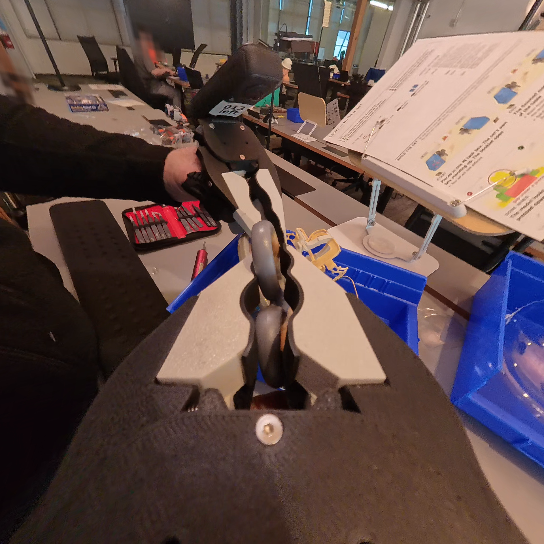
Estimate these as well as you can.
How much distance separates the camera from the red pen driver at (200,259), in inches? No need to be exact.
=> 17 inches
Which has the larger distance to the camera, the printed sheet at (456,118) or the red tweezer case at (170,223)?
=> the red tweezer case
the camera and the point at (71,233) less than 40 inches apart? Return a boolean.
=> true
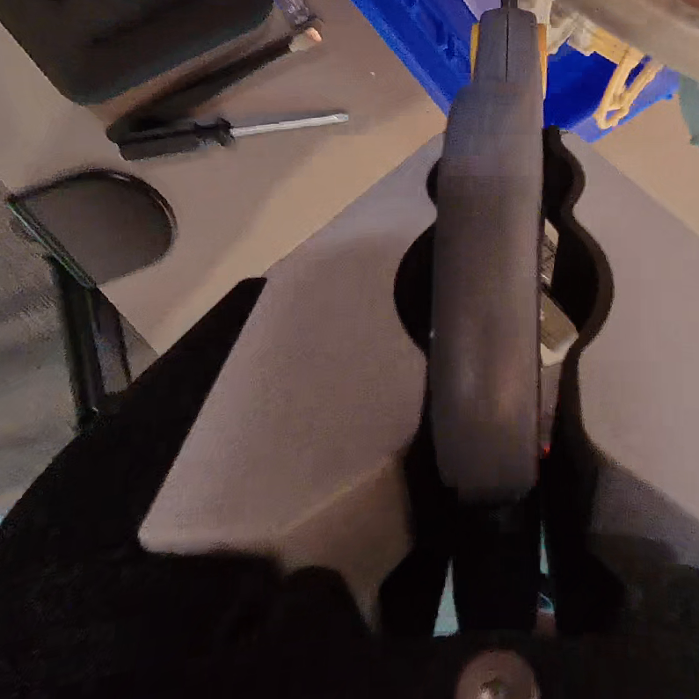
How much distance separates the camera from the point at (639,431), in inches? No need to be exact.
=> 3 inches
the camera and the point at (254,540) less than 4.5 inches apart? Return a boolean.
=> true
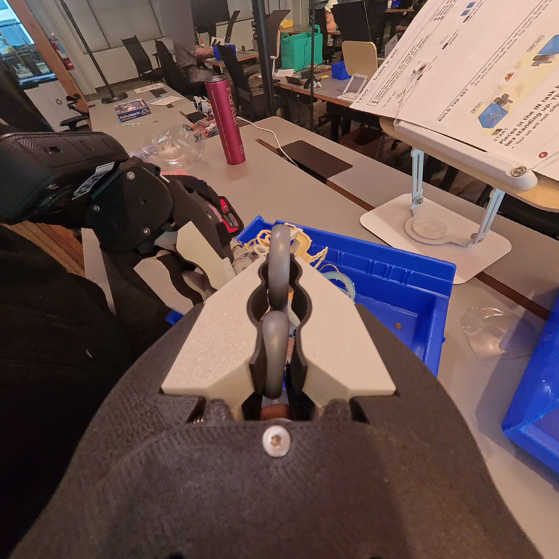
How much distance separates the camera from the scissors at (277,332), in inches? No need to be exact.
=> 4 inches
the camera and the white document stand at (435,233) less than 33 inches apart? Return a boolean.
=> true
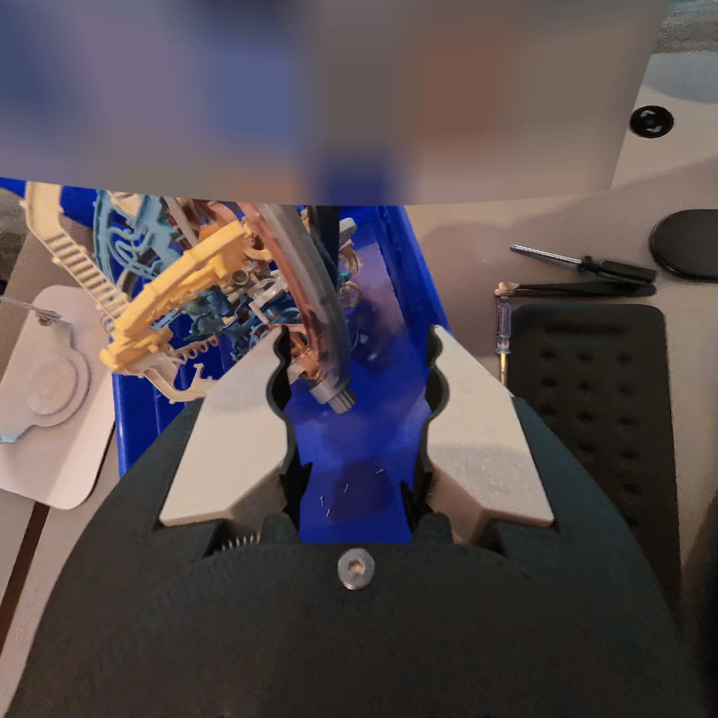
How much distance separates the camera from the point at (295,520), in inches? No need to be exact.
=> 10 inches
the camera and the point at (171,475) less than 1.5 inches apart? Return a boolean.
=> false
